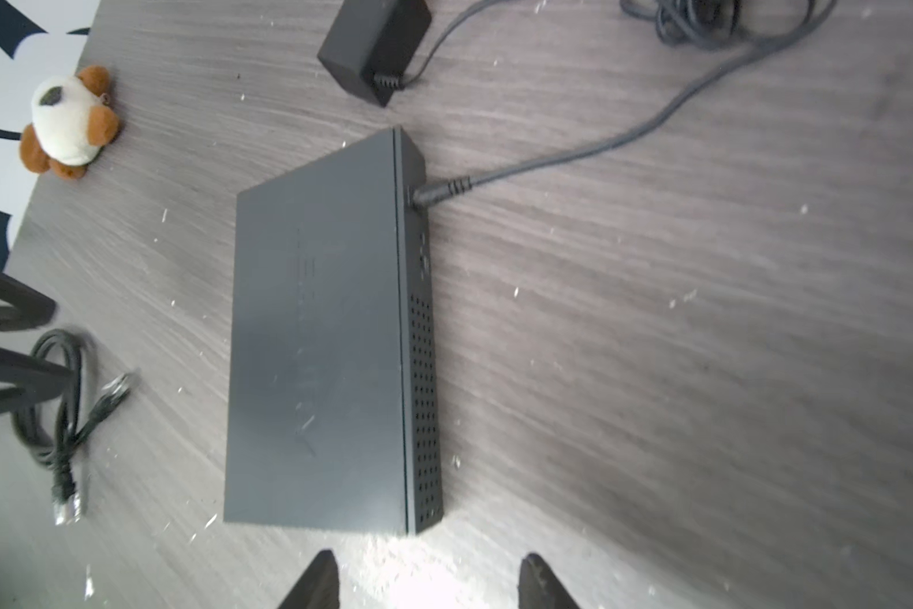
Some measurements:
If a printed copy of the photo were rotated by 180 degrees twice, where would the switch be, right or left? Answer: left
From the camera's view, which way, left or right, would the gripper need to slide to meet the switch? Answer: left
